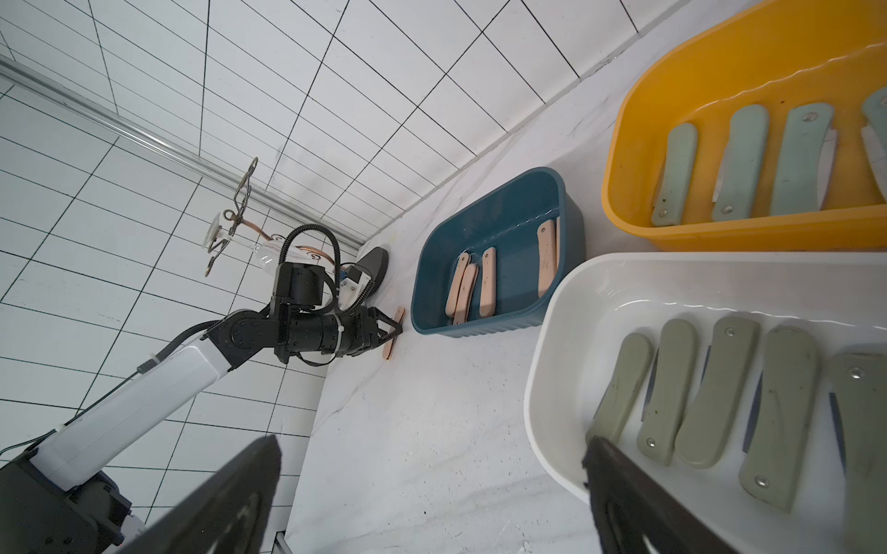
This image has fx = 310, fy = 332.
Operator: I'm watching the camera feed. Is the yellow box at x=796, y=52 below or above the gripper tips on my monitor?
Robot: Above.
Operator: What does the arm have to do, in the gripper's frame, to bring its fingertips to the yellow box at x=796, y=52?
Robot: 26.7cm right; 12.4cm up; 21.3cm forward.
